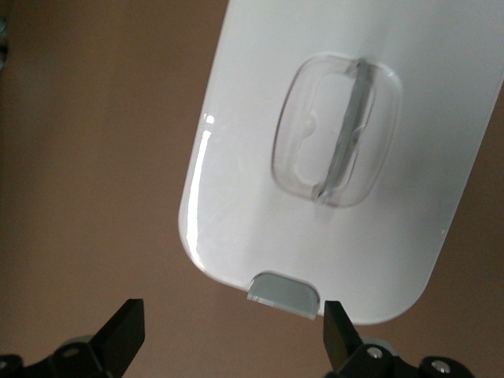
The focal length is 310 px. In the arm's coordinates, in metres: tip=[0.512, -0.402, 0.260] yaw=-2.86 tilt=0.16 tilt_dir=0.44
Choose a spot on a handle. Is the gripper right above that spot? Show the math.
Handle: pixel (347, 134)
Spot straight below the gripper: (264, 244)
Gap right in the image ≈ 0.074 m
Gap up in the image ≈ 0.099 m
Image right, in the arm's axes = (cos(yaw), sin(yaw)) = (cos(-2.86), sin(-2.86)) = (-0.961, -0.278)
Image up, in the arm's axes = (-sin(yaw), cos(yaw)) = (0.278, -0.961)
Move = gap right * image right + gap up * image up = 0.074 * (-0.961, -0.278) + 0.099 * (0.278, -0.961) = (-0.044, -0.116) m
Goal = tip + move = (0.512, -0.402) + (-0.044, -0.116) = (0.468, -0.518) m
Distance to move = sqrt((-0.044)^2 + (-0.116)^2) = 0.124 m
Lined up (within 0.02 m)? 0.124 >= 0.02, so no
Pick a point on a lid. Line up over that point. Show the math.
Lid: pixel (235, 196)
Spot straight below the gripper: (264, 244)
Gap right in the image ≈ -0.026 m
Gap up in the image ≈ 0.045 m
Image right, in the arm's axes = (cos(yaw), sin(yaw)) = (cos(-2.86), sin(-2.86)) = (-0.961, -0.278)
Image up, in the arm's axes = (-sin(yaw), cos(yaw)) = (0.278, -0.961)
Move = gap right * image right + gap up * image up = -0.026 * (-0.961, -0.278) + 0.045 * (0.278, -0.961) = (0.037, -0.036) m
Goal = tip + move = (0.512, -0.402) + (0.037, -0.036) = (0.549, -0.438) m
Distance to move = sqrt(0.037^2 + (-0.036)^2) = 0.052 m
Lined up before moving (within 0.02 m)? 0.052 >= 0.02, so no
